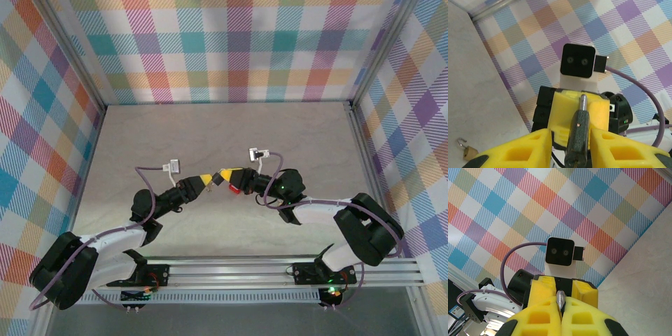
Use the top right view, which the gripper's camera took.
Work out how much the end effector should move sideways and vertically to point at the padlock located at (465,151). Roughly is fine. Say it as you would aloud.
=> left twenty-one centimetres and down twenty-one centimetres
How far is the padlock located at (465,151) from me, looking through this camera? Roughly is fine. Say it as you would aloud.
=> thirty-three centimetres
